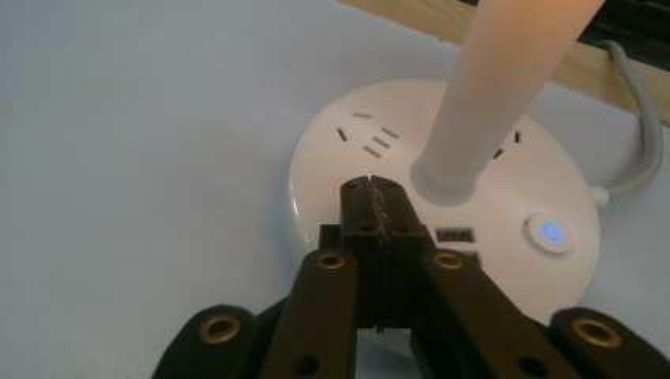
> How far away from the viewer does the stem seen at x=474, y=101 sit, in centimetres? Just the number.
8.9
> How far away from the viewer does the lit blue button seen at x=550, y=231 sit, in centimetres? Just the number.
11.7
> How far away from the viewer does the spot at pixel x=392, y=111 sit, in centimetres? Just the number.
14.6
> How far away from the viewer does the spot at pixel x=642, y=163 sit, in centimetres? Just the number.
17.2
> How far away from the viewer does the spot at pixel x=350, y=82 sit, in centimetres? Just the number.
20.0
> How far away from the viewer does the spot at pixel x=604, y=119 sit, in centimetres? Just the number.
19.5
